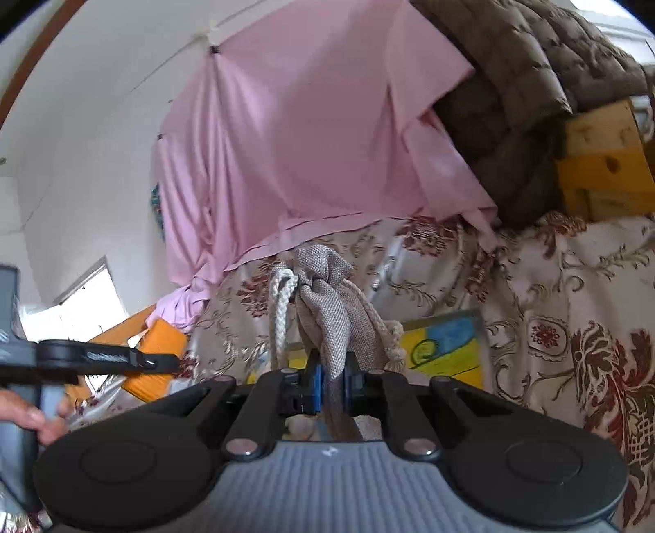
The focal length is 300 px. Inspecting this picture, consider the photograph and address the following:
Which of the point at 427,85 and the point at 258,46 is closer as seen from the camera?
the point at 427,85

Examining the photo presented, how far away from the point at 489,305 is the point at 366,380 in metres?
0.42

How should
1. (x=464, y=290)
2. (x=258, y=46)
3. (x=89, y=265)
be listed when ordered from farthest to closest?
(x=89, y=265), (x=258, y=46), (x=464, y=290)

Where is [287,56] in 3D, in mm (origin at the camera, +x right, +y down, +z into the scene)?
(-170, -865, 911)

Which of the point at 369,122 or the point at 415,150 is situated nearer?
the point at 415,150

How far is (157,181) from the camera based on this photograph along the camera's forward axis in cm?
116.0

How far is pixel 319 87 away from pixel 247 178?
418mm

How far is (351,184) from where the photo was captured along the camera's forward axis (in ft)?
3.02

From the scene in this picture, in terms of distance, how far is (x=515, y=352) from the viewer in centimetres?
30.2

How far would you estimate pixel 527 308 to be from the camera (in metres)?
0.34

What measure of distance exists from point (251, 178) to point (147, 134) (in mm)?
694

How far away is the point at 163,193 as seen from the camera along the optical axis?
1103 mm

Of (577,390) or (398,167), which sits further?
(398,167)

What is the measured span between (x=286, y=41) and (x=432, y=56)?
0.70 meters

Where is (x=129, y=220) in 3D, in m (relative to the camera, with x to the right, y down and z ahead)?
(-1.014, -0.316, 1.249)

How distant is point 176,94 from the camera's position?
1043mm

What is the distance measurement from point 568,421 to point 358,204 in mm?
833

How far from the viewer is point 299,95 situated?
3.042 ft

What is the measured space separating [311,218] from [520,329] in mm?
617

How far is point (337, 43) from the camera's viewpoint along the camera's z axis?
0.86m

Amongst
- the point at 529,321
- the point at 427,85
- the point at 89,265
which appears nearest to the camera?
the point at 529,321

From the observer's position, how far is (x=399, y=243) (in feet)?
1.84

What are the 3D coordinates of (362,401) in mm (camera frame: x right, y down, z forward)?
(10, 37, 90)
